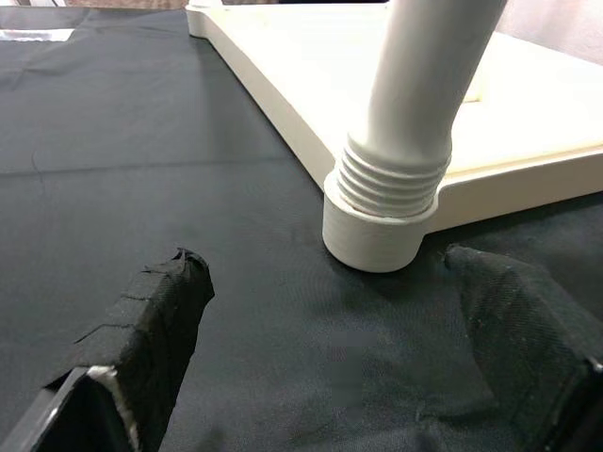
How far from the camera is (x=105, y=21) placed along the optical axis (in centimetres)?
58.8

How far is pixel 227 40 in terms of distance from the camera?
1.295 feet

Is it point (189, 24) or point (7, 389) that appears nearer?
point (7, 389)

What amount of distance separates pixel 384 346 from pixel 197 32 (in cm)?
52.5

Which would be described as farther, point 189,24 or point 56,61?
point 189,24

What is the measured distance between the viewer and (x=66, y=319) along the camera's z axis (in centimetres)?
16.5

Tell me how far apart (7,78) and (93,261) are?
31.0cm

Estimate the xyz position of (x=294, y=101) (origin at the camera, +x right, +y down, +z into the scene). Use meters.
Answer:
(-0.007, -0.082, 0.251)

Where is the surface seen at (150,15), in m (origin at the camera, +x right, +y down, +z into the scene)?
(-0.262, -0.355, 0.637)

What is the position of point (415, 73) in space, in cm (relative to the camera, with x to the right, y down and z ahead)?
(3.6, -5.0, 12.6)

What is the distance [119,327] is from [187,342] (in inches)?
0.93

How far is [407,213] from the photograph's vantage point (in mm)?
163

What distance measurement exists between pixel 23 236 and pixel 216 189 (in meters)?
0.107

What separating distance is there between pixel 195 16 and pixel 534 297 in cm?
56.7

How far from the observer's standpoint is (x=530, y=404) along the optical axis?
0.069 m

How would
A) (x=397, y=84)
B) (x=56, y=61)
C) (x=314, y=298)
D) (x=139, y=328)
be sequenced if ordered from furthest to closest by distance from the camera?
(x=56, y=61), (x=314, y=298), (x=397, y=84), (x=139, y=328)

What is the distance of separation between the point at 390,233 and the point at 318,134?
80 millimetres

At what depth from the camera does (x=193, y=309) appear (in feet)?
0.301

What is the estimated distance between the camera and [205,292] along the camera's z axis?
0.102 meters

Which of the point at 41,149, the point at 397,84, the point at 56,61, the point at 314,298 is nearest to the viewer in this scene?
the point at 397,84

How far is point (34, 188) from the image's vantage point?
0.236 m

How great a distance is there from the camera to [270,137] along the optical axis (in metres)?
0.307

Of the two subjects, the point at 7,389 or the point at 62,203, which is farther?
the point at 62,203
